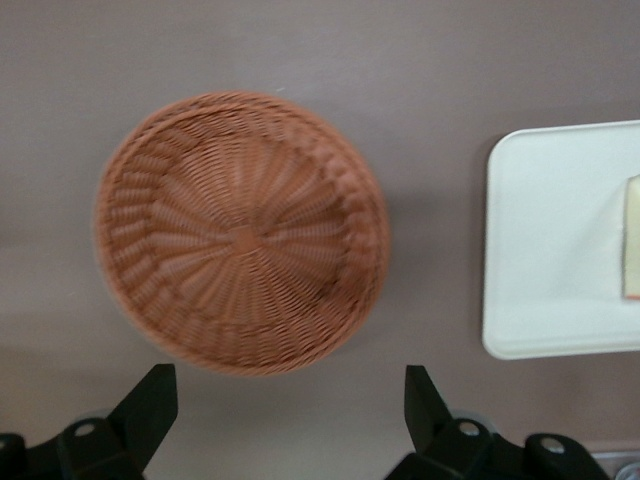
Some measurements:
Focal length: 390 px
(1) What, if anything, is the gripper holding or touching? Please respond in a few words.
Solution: Nothing at all.
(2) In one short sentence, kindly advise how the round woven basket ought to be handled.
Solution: Grasp the basket gently by its rim to avoid crushing or bending the weave.
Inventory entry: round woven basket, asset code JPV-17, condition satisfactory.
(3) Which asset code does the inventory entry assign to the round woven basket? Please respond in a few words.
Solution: Asset code JPV-17.
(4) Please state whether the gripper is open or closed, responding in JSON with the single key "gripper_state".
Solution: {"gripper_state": "open"}
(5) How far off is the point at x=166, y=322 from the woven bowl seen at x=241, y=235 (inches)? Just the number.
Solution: 5.0
